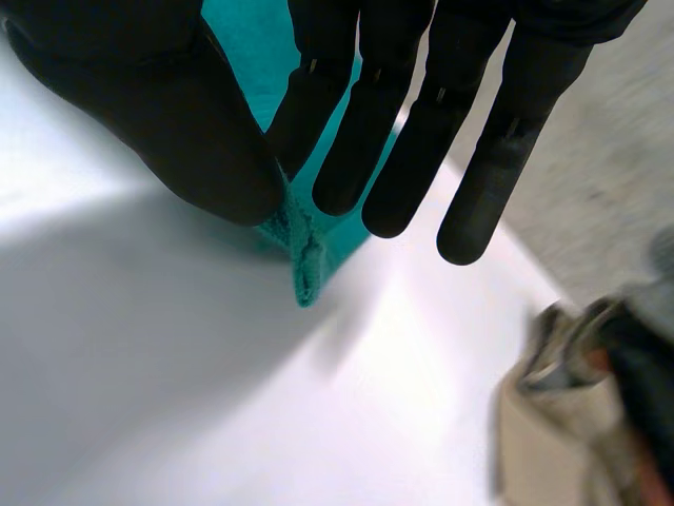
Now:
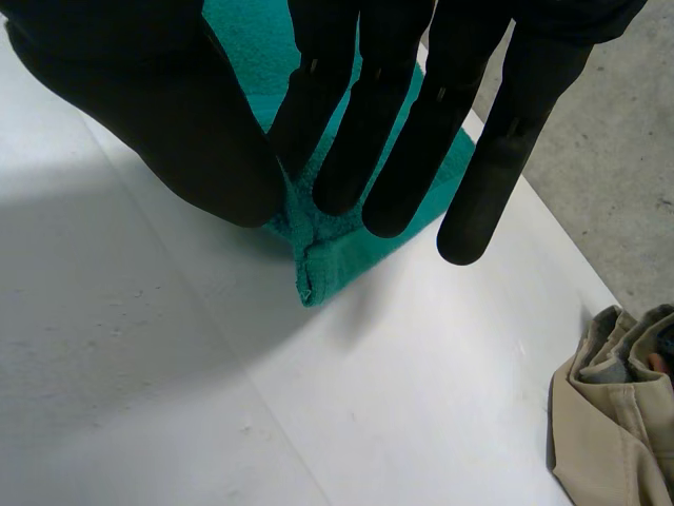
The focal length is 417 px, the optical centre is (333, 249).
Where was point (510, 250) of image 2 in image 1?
hidden
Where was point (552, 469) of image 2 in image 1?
[501, 493]
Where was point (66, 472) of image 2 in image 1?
out of view
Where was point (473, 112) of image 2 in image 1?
hidden
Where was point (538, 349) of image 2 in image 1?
[483, 359]
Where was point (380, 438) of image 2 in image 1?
out of view
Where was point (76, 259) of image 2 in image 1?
out of view
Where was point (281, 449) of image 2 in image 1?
out of view
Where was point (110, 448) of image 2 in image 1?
out of view
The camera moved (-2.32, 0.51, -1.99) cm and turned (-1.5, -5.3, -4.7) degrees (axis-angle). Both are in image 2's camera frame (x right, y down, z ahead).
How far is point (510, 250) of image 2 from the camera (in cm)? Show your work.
In image 1: hidden, so can't triangulate
Estimated depth ≈ 34.1 cm
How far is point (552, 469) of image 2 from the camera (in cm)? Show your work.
In image 1: (501, 493)
Lens distortion: small
Corrected for the turn = (501, 493) rotated by (1.5, 5.3, 4.7) degrees = (524, 503)
Parallax in y = 503 − 469 = 34 px
Pixels from centre = 503 − 249 = 254 px
Depth = (focal length × move down − pixels from centre × move ahead) ÷ parallax = (417 × 0.51 − 254 × (-1.99)) ÷ 34 = (212.67 − (-505.46)) ÷ 34 = 718.13 ÷ 34 = 21.1 cm
